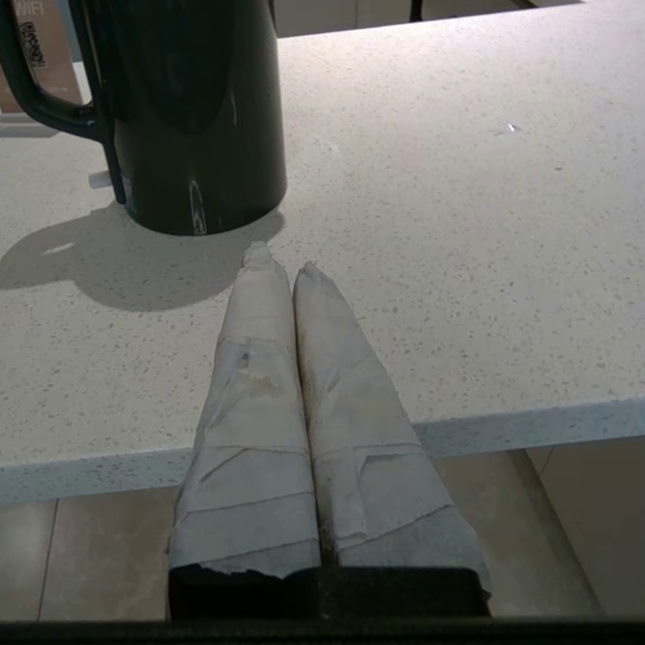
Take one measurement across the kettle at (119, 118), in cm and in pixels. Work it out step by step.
Actual span: about 18.1 cm
Opposite edges: (31, 118), (282, 118)
Span in pixels = 282 - 31 = 251 px
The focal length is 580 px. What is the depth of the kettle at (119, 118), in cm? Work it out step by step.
Depth = focal length * actual span / span in pixels = 580 * 18.1 / 251 = 41.8 cm
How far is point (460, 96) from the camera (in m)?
0.568
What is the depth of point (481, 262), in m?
0.397
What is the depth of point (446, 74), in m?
0.603
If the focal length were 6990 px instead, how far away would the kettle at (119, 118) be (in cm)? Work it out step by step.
Depth = focal length * actual span / span in pixels = 6990 * 18.1 / 251 = 504.1 cm
